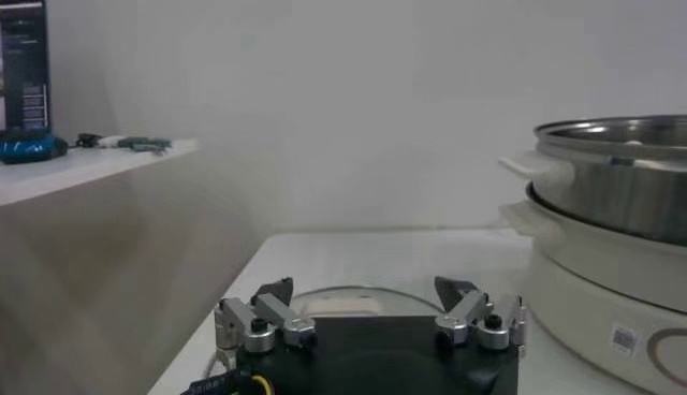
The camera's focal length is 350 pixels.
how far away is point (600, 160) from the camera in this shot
11.4 in
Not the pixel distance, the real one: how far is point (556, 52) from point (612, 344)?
19.7 in
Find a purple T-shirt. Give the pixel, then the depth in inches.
I can't answer that: there isn't a purple T-shirt in the photo.
